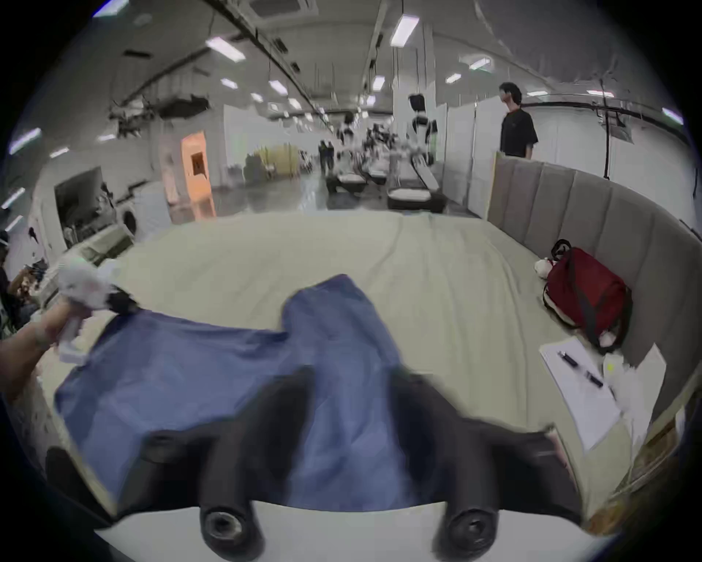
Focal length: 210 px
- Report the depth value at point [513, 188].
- 0.65 meters
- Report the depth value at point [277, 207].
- 3.11 meters
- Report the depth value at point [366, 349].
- 0.27 meters
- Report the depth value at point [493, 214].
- 0.83 meters
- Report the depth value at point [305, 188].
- 4.50 meters
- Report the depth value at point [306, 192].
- 4.10 meters
